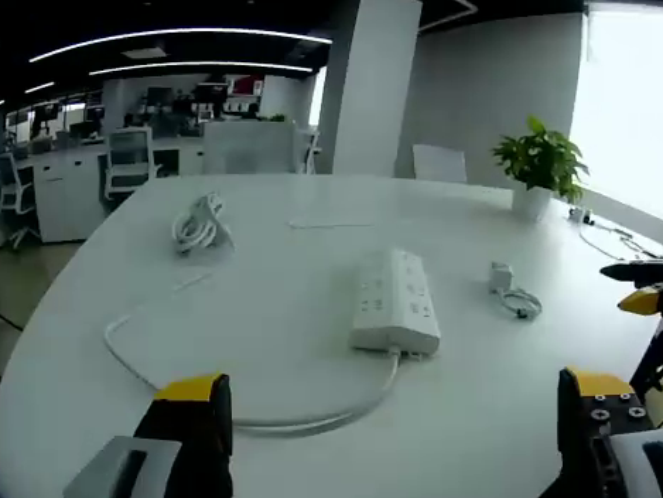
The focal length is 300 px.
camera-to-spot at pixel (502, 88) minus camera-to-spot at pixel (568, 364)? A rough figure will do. Estimated 2.0 m.
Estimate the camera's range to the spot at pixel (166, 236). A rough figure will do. Roughly 0.5 m.
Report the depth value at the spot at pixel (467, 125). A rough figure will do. The spot at pixel (467, 125) sits about 2.8 m away.
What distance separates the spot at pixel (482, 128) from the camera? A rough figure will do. The spot at pixel (482, 128) sits about 2.6 m away.
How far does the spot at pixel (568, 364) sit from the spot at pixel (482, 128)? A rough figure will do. Approximately 3.0 m.
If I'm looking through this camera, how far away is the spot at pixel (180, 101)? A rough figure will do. It's 4.5 m away.
